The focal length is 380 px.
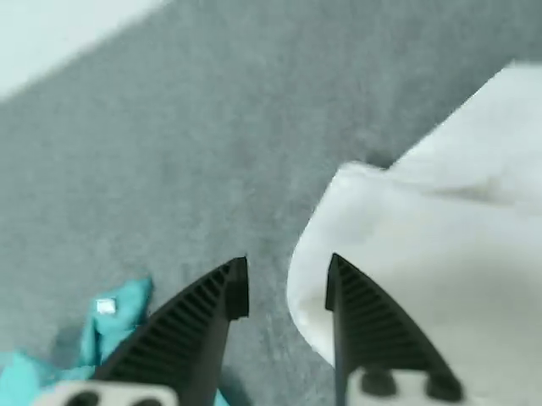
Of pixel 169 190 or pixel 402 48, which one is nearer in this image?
pixel 402 48

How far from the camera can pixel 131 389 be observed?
0.07m

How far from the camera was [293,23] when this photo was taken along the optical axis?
12.64 inches

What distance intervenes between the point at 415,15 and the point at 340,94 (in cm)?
7.8

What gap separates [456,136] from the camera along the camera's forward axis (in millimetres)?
243

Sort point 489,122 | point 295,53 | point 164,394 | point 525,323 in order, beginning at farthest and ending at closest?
point 295,53 → point 489,122 → point 525,323 → point 164,394

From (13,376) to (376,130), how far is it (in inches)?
12.36

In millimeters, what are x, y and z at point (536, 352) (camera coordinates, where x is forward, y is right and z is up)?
(192, 135, -75)

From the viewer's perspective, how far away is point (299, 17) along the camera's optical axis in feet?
1.05

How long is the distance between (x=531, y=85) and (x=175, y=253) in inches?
10.64

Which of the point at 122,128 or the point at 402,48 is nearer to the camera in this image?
the point at 402,48

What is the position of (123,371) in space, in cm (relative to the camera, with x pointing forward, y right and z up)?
(8.1, -3.1, -3.5)

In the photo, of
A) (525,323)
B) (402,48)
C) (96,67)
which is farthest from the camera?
(96,67)

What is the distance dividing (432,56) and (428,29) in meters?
0.02

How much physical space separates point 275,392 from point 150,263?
0.461 ft

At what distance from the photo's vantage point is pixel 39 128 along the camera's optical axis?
0.41 m

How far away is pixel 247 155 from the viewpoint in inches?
12.00

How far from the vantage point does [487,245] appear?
213mm

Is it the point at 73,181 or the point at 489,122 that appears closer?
the point at 489,122

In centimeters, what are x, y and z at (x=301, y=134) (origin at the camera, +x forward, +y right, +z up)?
(29.2, 2.5, 5.3)

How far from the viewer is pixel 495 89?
0.796 ft

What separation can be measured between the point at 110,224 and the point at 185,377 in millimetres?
287

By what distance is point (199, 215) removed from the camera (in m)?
0.31
